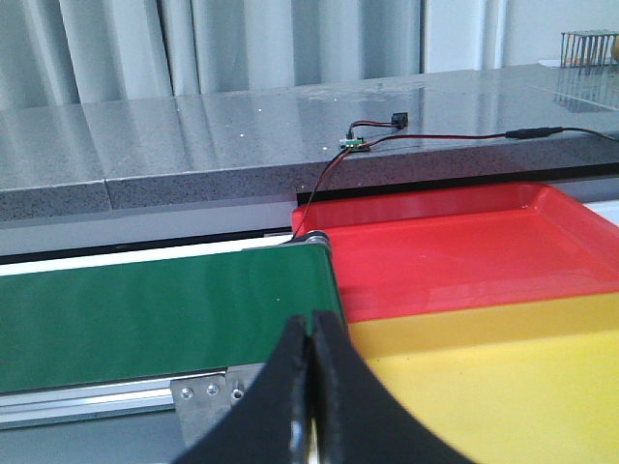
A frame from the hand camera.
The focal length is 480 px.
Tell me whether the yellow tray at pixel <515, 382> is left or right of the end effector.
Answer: I'm going with right.
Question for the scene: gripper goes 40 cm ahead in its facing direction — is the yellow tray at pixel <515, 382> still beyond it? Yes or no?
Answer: No.
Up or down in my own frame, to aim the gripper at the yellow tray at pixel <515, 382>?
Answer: Move the gripper down.
